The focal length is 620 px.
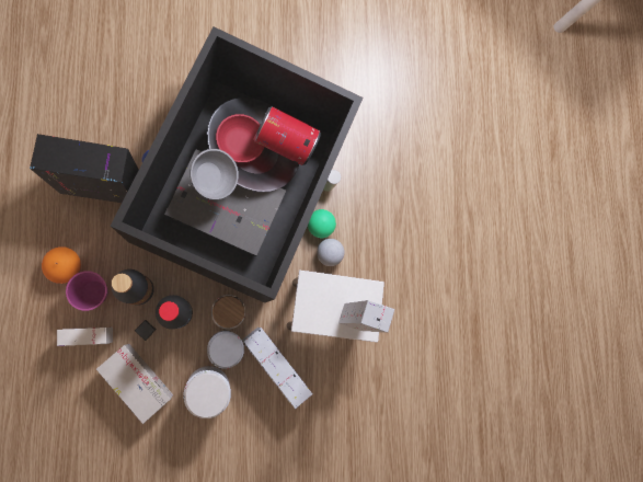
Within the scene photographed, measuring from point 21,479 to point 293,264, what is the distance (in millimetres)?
642

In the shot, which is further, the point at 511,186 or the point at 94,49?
the point at 511,186

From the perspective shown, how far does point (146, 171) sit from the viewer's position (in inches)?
41.13

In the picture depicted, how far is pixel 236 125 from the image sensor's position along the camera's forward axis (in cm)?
121.0

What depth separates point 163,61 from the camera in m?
1.297

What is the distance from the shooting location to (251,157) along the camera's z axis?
1200mm

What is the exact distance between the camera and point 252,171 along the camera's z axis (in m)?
1.220

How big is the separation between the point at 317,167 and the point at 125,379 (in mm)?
568

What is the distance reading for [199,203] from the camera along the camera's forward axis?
120.5 centimetres

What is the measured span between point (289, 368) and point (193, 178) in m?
0.395

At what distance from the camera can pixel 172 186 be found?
1264 mm

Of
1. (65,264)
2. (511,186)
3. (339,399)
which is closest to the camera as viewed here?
(65,264)

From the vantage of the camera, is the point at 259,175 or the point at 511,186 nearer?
the point at 259,175

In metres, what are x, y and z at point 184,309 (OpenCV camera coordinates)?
(-0.239, 0.119, 1.085)

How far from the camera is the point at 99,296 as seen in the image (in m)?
1.213

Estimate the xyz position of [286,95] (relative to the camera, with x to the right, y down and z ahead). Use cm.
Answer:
(-7.0, -29.0, 122.9)

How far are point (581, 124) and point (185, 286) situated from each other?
0.968 meters
